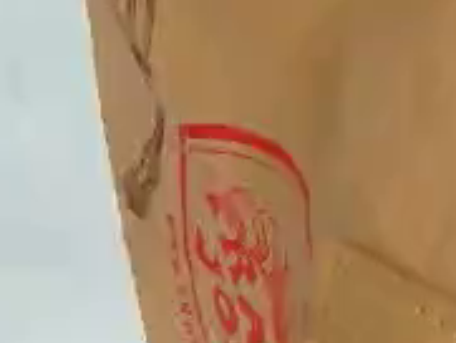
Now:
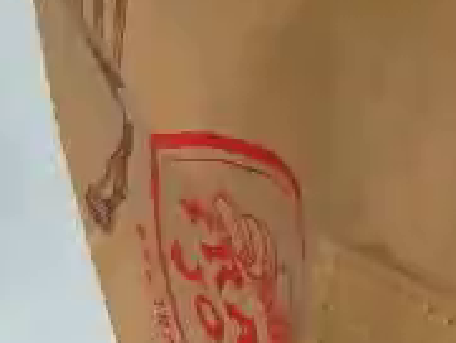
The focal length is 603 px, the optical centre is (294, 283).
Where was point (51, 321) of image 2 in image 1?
out of view
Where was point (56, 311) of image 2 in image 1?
out of view
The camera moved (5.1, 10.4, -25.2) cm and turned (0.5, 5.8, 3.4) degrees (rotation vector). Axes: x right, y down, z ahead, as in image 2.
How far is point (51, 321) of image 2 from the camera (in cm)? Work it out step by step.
In image 1: out of view, so can't triangulate
Depth by eye ≈ 93.7 cm
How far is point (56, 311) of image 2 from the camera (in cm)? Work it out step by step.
In image 1: out of view, so can't triangulate
Depth by eye ≈ 93.5 cm
